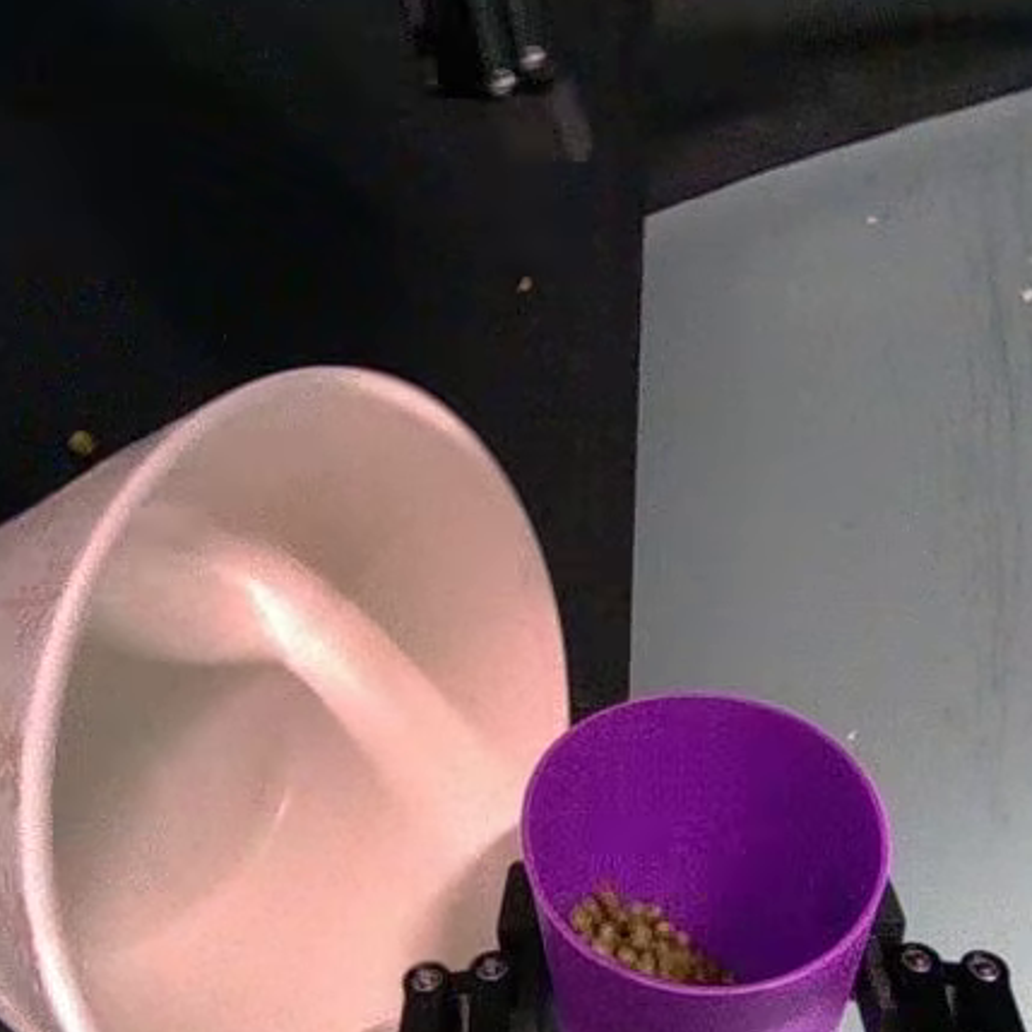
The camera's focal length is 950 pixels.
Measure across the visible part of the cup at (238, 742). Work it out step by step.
Real span ~ 12.4 cm
Opposite edges: (10, 1025), (480, 446)
Apparent span = sqrt((480 - 10)**2 + (1025 - 446)**2) = 746 px
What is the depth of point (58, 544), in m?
0.126
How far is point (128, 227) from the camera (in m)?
0.220
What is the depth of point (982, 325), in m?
0.717
